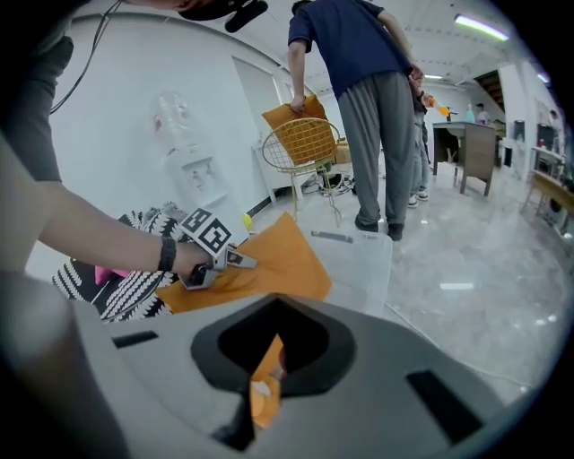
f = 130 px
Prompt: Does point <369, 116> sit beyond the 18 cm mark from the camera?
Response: yes

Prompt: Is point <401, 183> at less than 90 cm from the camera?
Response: yes

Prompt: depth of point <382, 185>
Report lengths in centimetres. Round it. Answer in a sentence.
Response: Along the camera's viewing axis, point <382, 185> is 136 cm out.

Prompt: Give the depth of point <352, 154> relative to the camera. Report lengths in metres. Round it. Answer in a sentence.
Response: Point <352, 154> sits 0.58 m from the camera.

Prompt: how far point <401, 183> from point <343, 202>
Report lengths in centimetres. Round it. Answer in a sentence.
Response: As the crow flies, point <401, 183> to point <343, 202> is 71 cm.

